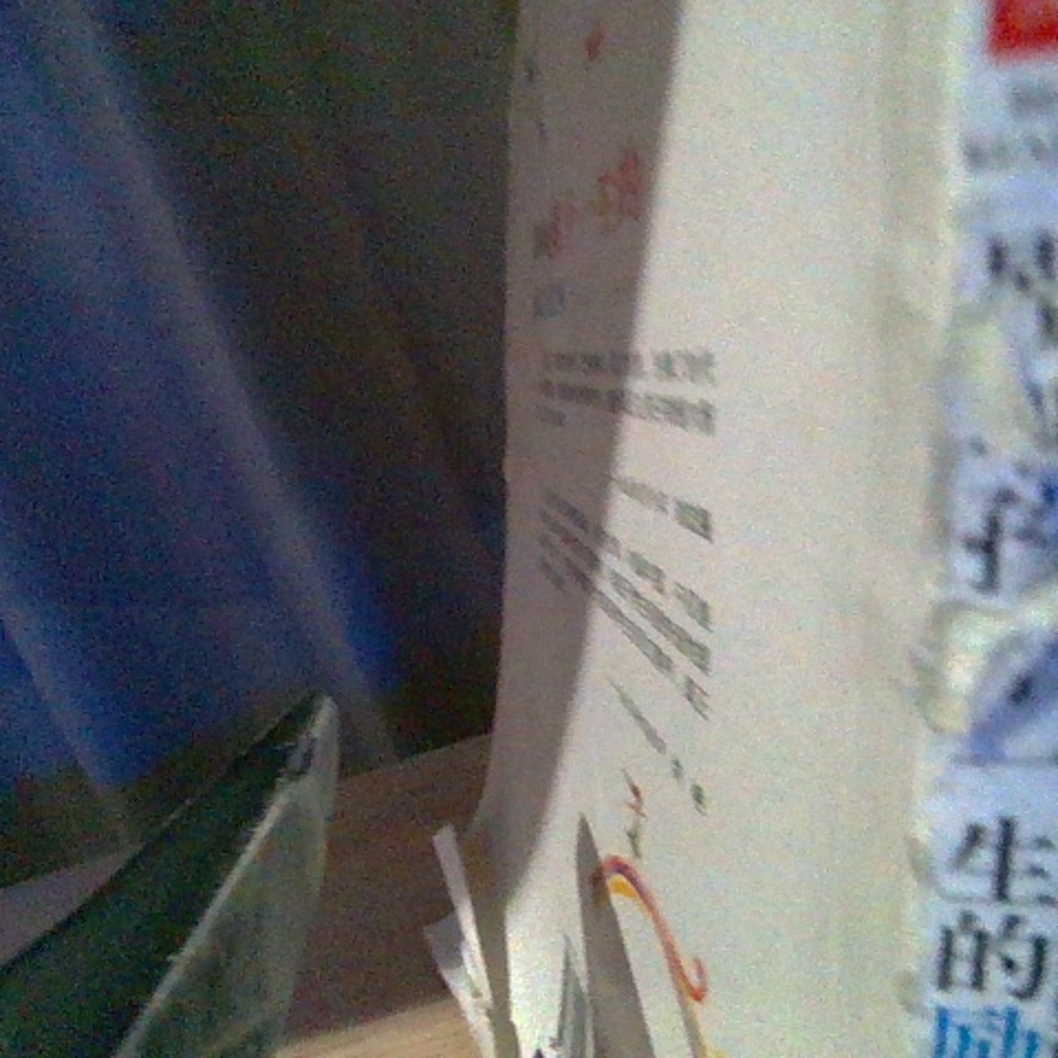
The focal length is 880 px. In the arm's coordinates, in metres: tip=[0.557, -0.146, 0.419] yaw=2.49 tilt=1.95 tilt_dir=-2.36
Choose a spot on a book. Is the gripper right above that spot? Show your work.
Book: pixel (761, 554)
Spot straight below the gripper: (609, 841)
Error right in the image: about 0.019 m
Error up in the image: about -0.030 m (measured in the arm's xy plane; from this camera angle, the point appears above the landing spot)
Image right, in the arm's axes = (cos(yaw), sin(yaw)) = (cos(2.49), sin(2.49)) = (-0.795, 0.606)
Image up, in the arm's axes = (-sin(yaw), cos(yaw)) = (-0.606, -0.795)
Move = error right * image right + error up * image up = 0.019 * (-0.795, 0.606) + (-0.030) * (-0.606, -0.795) = (0.003, 0.035) m
Target = tip + move = (0.557, -0.146) + (0.003, 0.035) = (0.560, -0.111) m
Length of the move = sqrt(0.003^2 + 0.035^2) = 0.035 m
Lined up (within 0.02 m)? 0.035 >= 0.02, so no
